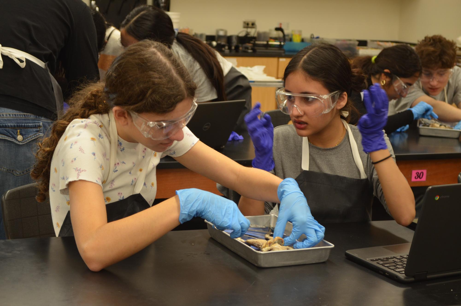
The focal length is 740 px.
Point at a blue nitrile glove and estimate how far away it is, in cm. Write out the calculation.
Pixel: (212, 210)
Edge pixels: (176, 193), (249, 227)
Size in the image = sqrt((249 - 176)^2 + (227 - 193)^2) = 81 px
Physical size: about 19.1 cm
Distance = focal length * physical size / size in the image = 740 * 19.1 / 81 = 174.5 cm
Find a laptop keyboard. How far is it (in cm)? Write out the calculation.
Pixel: (392, 263)
Edge pixels: (369, 259), (406, 264)
Size in the image = sqrt((406 - 369)^2 + (264 - 259)^2) = 37 px
Physical size: about 8.6 cm
Distance = focal length * physical size / size in the image = 740 * 8.6 / 37 = 172.0 cm
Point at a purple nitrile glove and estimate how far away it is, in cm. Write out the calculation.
Pixel: (374, 119)
Edge pixels: (371, 151), (376, 83)
Size in the image = sqrt((376 - 371)^2 + (151 - 83)^2) = 68 px
Physical size: about 20.0 cm
Distance = focal length * physical size / size in the image = 740 * 20.0 / 68 = 217.6 cm
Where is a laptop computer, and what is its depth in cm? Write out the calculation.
Pixel: (215, 121)
Edge pixels: (197, 136), (244, 100)
Size in the image = sqrt((244 - 197)^2 + (136 - 100)^2) = 59 px
Physical size: about 21.9 cm
Distance = focal length * physical size / size in the image = 740 * 21.9 / 59 = 274.7 cm
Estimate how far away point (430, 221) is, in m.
1.646
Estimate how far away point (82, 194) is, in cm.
173.7
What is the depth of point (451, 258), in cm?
170.3
